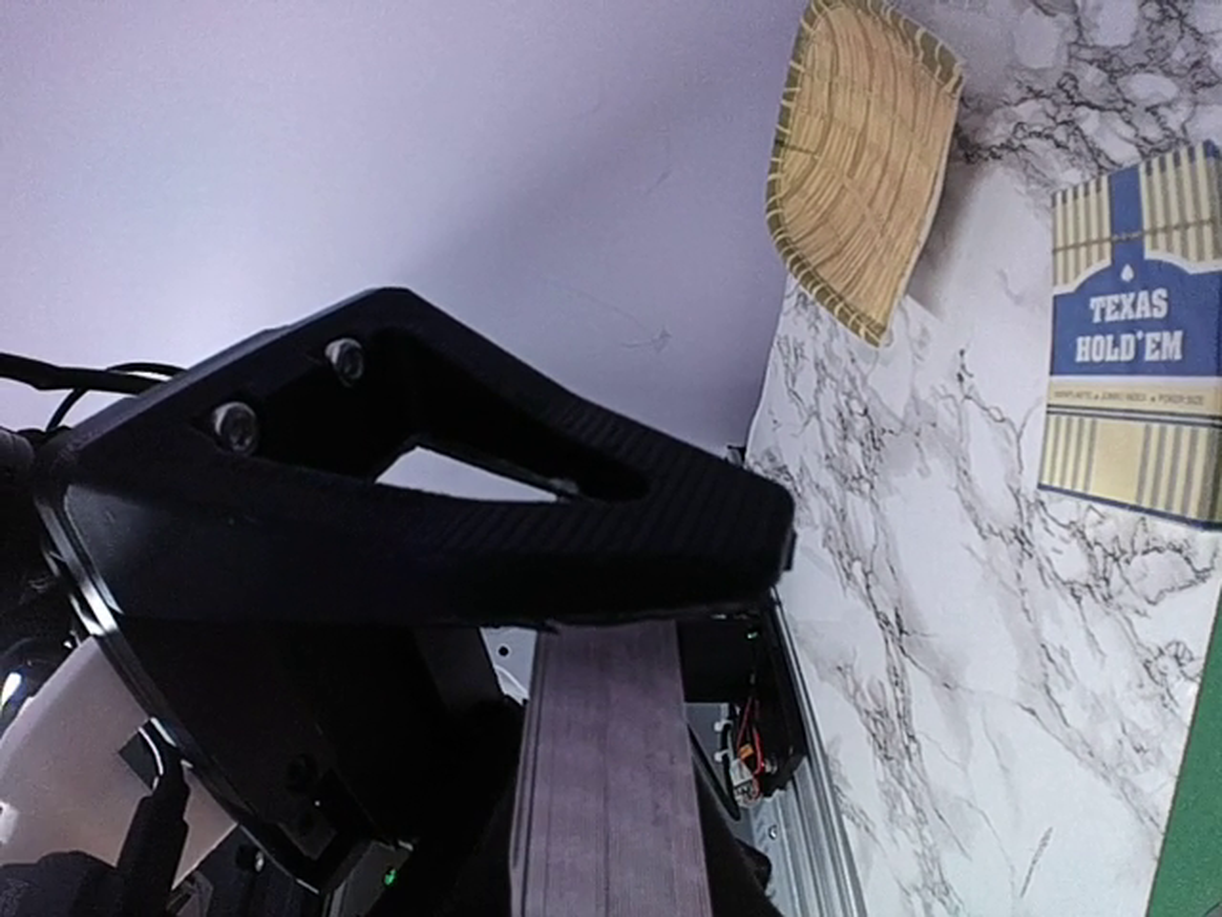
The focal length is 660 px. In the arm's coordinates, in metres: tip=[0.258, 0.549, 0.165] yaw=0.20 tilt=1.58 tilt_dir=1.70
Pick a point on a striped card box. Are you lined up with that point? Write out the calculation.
Striped card box: at (1135, 390)
Where the gripper would land if lowered vertically: (1204, 735)
Error right in the picture: about 0.067 m (measured in the arm's xy plane; from this camera angle, the point appears left of the landing spot)
Error up in the picture: about 0.054 m
Picture right, in the arm's axes = (cos(yaw), sin(yaw)) = (cos(0.20), sin(0.20)) = (0.980, 0.199)
Picture up, in the arm's axes = (-sin(yaw), cos(yaw)) = (-0.199, 0.980)
Move = error right * picture right + error up * picture up = 0.067 * (0.980, 0.199) + 0.054 * (-0.199, 0.980) = (0.055, 0.066) m
Target = tip + move = (0.258, 0.549) + (0.055, 0.066) = (0.313, 0.615) m
Distance to move = sqrt(0.055^2 + 0.066^2) = 0.086 m
Lined up (within 0.02 m)? 0.086 >= 0.02, so no
